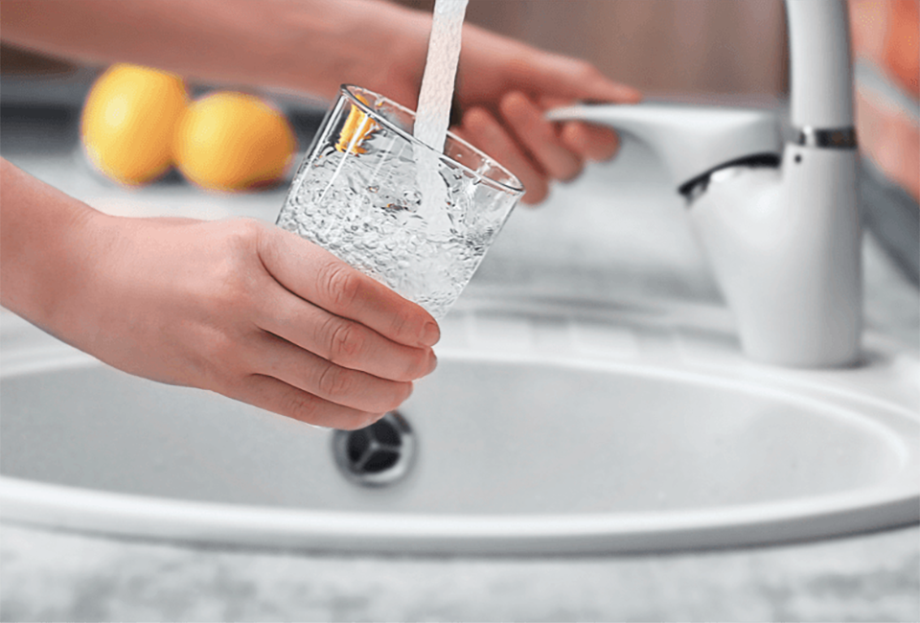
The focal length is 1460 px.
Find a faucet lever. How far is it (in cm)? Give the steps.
Pixel: (686, 133)
Endpoints: (548, 114), (782, 145)
Size in pixels = √((782 − 548)² + (145 − 114)²) = 236 px
Actual size ≈ 12.1 cm
Distance from the camera = focal length × actual size / size in pixels = 1460 × 12.1 / 236 = 74.9 cm
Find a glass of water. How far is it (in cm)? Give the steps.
Pixel: (398, 200)
Endpoints: (310, 149), (484, 252)
Size in pixels = √((484 − 310)² + (252 − 149)²) = 202 px
Actual size ≈ 7.5 cm
Distance from the camera = focal length × actual size / size in pixels = 1460 × 7.5 / 202 = 54.2 cm
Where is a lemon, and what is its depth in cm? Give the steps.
Pixel: (233, 142)
Endpoints: (174, 139), (296, 145)
Size in pixels = √((296 − 174)² + (145 − 139)²) = 122 px
Actual size ≈ 8.5 cm
Distance from the camera = focal length × actual size / size in pixels = 1460 × 8.5 / 122 = 101.7 cm
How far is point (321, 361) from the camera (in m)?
0.569
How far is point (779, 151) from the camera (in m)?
0.739
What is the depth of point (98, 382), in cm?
76.0
